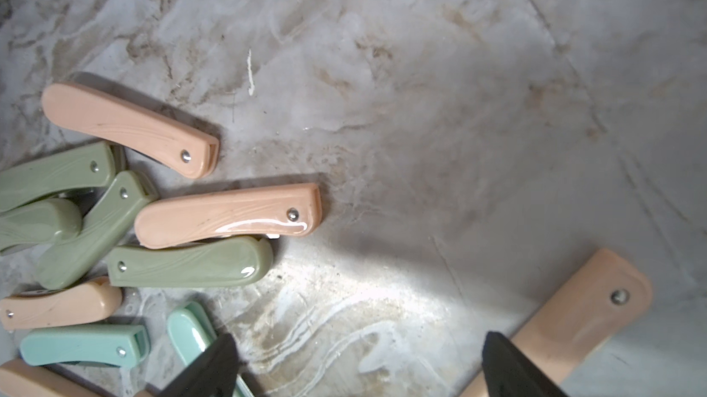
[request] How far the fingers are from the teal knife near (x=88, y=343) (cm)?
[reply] The teal knife near (x=88, y=343) is 17.9 cm away.
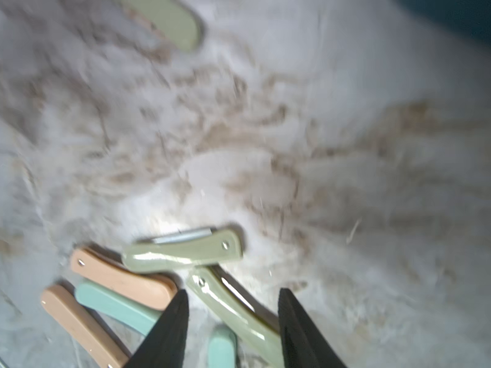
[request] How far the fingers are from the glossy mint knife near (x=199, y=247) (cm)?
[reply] The glossy mint knife near (x=199, y=247) is 6.4 cm away.
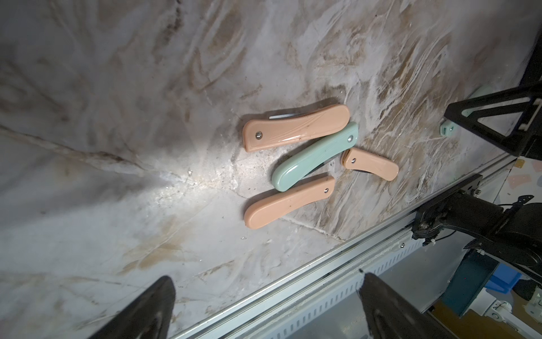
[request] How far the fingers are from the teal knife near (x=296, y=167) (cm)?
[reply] The teal knife near (x=296, y=167) is 9.5 cm away.
